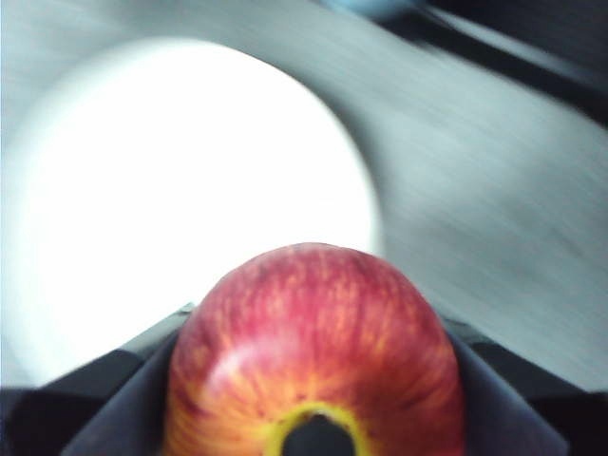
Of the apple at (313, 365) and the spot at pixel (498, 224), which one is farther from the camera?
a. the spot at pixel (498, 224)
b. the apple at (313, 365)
a. the spot at pixel (498, 224)
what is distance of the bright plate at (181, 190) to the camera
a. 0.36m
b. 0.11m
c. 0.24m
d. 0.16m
c. 0.24m
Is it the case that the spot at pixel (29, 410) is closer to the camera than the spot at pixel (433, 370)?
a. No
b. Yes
b. Yes
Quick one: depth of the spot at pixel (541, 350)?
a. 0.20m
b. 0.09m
a. 0.20m
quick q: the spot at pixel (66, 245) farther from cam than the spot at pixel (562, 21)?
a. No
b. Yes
b. Yes
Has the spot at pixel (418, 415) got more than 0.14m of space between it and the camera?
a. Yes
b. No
b. No
